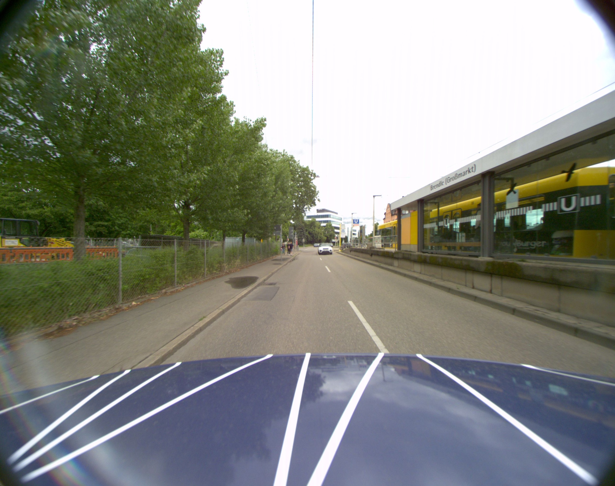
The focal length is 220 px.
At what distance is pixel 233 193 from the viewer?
1080cm

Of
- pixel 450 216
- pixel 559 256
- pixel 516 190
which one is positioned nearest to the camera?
pixel 559 256

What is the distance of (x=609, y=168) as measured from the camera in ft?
16.0

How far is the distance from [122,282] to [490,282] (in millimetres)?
9138

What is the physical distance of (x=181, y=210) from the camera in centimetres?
1091

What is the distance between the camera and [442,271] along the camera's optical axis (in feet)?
24.9

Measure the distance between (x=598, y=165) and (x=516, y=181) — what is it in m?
1.42

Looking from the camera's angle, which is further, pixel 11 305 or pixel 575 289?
pixel 575 289

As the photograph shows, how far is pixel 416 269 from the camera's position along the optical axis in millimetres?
9457

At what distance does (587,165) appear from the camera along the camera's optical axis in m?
4.78

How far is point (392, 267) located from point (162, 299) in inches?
426

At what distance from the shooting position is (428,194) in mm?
8354

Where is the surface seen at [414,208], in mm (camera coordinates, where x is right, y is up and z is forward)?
(5362, 1851, 10980)

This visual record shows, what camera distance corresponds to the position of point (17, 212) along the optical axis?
24574 millimetres

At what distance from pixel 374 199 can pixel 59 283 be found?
1634 centimetres

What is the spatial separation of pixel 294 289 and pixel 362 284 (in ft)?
9.07

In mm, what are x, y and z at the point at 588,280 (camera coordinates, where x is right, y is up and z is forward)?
(4560, -574, 3519)

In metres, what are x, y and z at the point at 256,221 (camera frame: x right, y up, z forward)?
(-3.98, 1.82, 16.56)

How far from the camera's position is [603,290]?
330cm

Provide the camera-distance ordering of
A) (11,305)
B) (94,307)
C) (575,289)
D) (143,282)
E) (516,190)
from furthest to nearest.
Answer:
(516,190)
(143,282)
(94,307)
(575,289)
(11,305)

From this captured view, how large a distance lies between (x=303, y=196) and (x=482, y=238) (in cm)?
4050

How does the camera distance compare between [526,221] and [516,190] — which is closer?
[526,221]

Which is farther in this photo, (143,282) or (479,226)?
(479,226)
